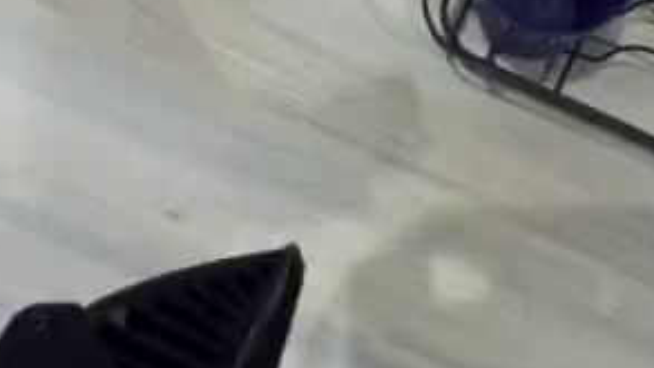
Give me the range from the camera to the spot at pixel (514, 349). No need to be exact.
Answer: 0.45 metres
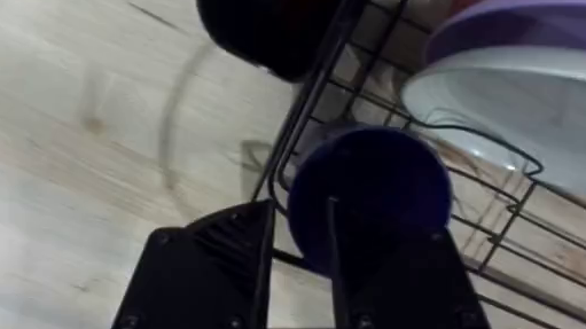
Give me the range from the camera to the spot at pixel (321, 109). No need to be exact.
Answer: 0.30 metres
